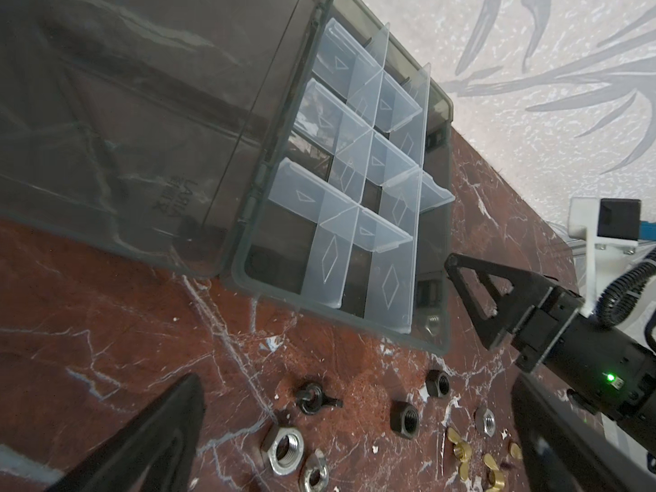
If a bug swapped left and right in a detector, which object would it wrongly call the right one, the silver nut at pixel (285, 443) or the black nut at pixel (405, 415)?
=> the silver nut
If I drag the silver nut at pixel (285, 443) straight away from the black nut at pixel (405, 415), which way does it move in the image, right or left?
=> left
